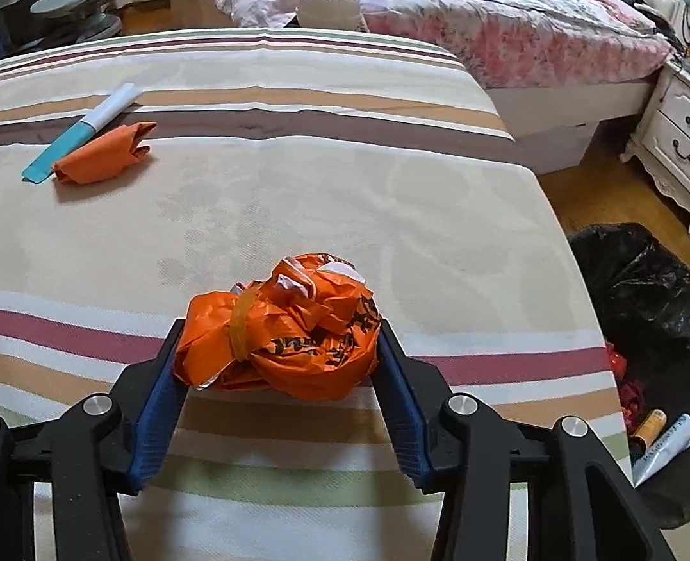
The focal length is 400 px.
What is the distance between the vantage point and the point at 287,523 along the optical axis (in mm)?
103

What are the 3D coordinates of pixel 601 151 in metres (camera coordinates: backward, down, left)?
(-1.490, -0.538, -1.227)

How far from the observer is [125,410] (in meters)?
0.071

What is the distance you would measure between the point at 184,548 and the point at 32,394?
78 millimetres

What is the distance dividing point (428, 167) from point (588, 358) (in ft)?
0.430

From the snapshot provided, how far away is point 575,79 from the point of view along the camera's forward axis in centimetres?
89.1

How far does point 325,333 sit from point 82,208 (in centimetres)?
14.6

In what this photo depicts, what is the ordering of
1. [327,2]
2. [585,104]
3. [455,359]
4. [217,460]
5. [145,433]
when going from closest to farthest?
[145,433], [217,460], [455,359], [327,2], [585,104]

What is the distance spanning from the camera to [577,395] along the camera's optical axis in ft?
0.464

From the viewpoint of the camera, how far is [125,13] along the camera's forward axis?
6.335 feet

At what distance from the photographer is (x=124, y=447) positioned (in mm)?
63

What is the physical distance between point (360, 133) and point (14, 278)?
200mm

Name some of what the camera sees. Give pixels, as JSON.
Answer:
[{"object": "black bag", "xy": [665, 331]}]

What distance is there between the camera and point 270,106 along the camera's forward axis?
8.90 inches

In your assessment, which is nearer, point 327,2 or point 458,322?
point 458,322

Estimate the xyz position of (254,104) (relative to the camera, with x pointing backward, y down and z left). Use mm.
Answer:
(-227, -111, 55)

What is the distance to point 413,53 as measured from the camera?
31.3 cm

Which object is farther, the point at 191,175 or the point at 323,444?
the point at 191,175
